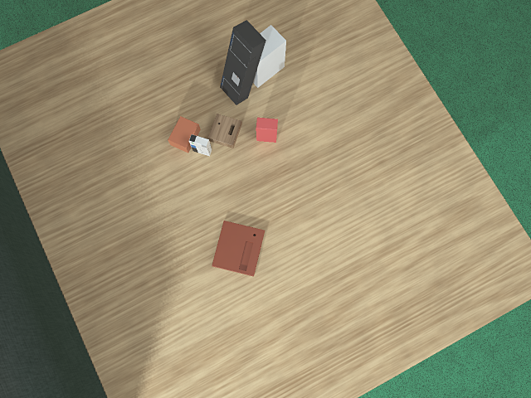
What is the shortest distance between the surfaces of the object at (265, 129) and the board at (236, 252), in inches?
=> 8in
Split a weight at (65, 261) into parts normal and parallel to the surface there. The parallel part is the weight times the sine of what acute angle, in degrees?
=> 0°
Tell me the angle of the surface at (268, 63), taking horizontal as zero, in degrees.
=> 90°
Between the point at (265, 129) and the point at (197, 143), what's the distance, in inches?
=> 6in
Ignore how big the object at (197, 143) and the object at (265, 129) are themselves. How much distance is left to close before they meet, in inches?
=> 4in
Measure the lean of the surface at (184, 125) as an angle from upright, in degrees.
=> 90°
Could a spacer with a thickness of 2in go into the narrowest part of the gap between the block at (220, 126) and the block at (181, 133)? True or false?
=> False
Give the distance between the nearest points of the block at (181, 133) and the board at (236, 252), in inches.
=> 7in
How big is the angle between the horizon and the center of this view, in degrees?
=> 77°
